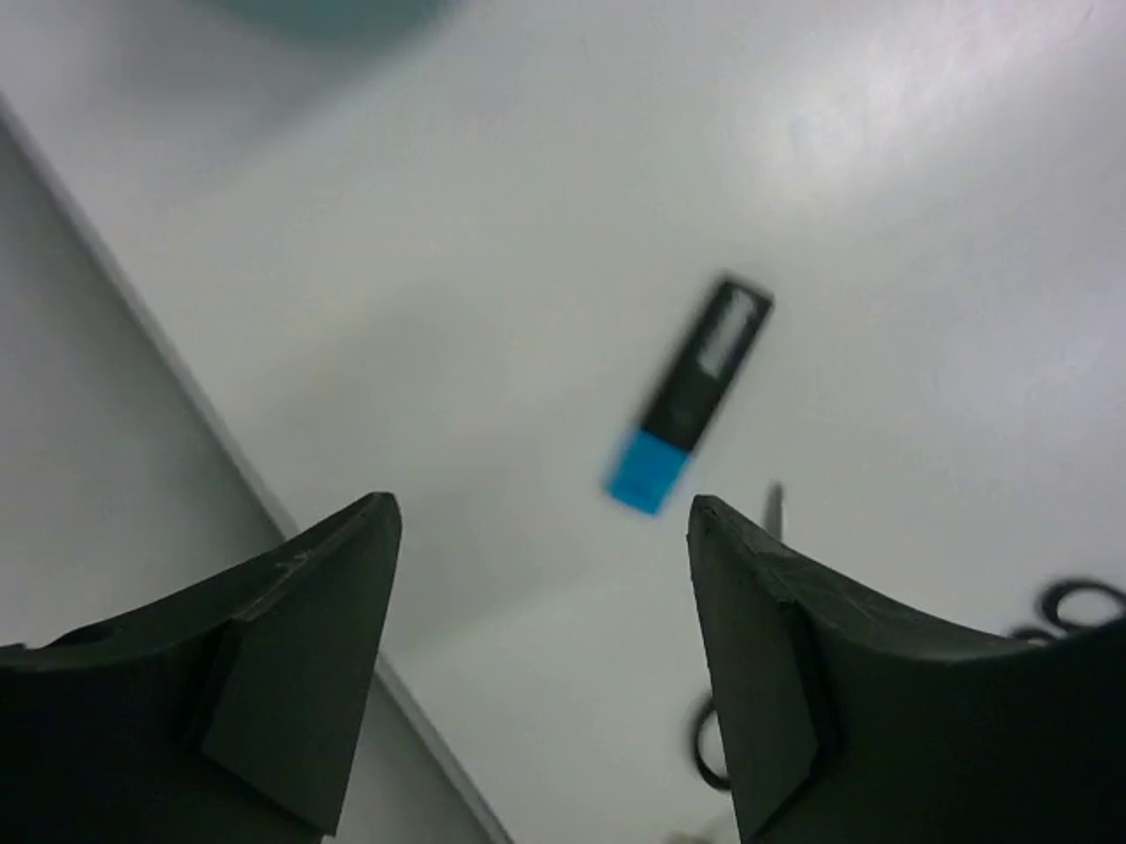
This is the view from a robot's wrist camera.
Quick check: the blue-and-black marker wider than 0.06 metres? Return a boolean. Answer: false
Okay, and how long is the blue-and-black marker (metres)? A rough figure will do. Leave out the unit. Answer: 0.11
